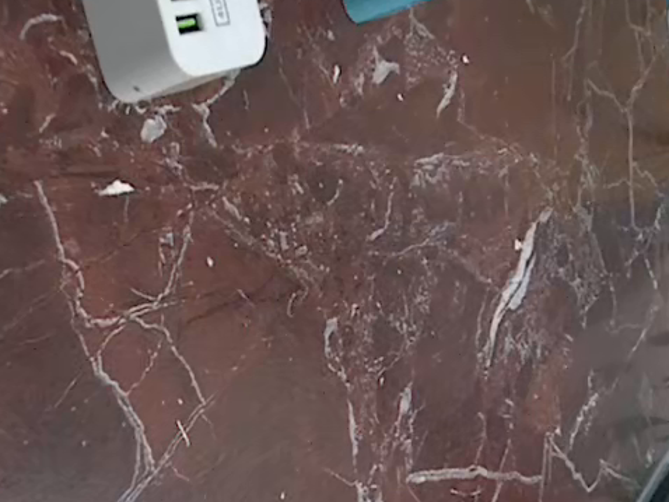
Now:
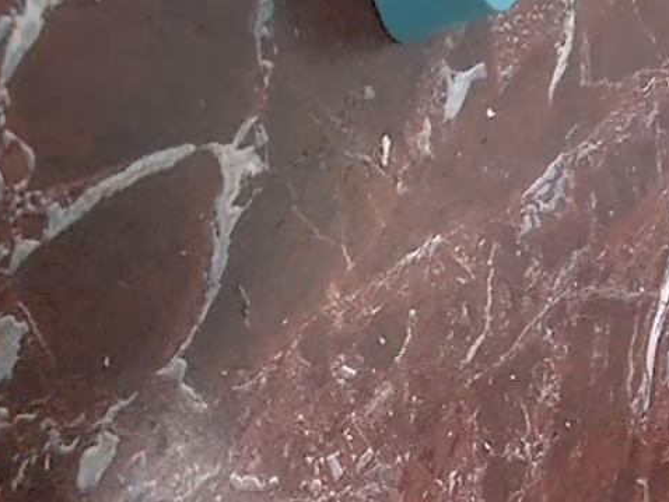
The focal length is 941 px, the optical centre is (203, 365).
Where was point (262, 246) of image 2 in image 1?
[260, 78]
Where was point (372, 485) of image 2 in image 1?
[303, 271]
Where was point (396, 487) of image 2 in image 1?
[318, 284]
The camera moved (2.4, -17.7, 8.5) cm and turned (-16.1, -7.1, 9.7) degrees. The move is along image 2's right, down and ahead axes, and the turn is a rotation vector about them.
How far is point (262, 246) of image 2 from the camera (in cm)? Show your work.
Same point in image 1: (260, 78)
Lens distortion: small, but non-square pixels can throw off triangulation
Estimated depth ≈ 22.8 cm
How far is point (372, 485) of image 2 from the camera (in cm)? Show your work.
Same point in image 1: (303, 271)
Lens distortion: small, but non-square pixels can throw off triangulation
Estimated depth ≈ 25.8 cm
